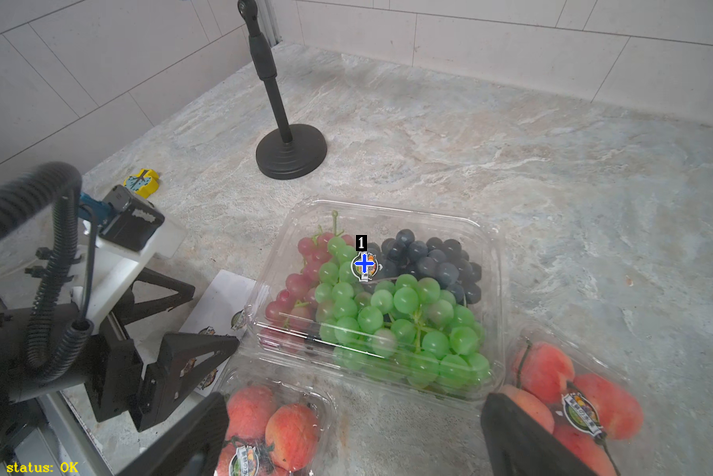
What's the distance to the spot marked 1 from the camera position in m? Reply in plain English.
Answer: Relative to the camera, the spot marked 1 sits at a depth of 0.211 m.
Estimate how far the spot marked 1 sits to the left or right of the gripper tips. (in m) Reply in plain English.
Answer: In the left-right direction, the spot marked 1 is displaced from the claw by 0.007 m to the right.
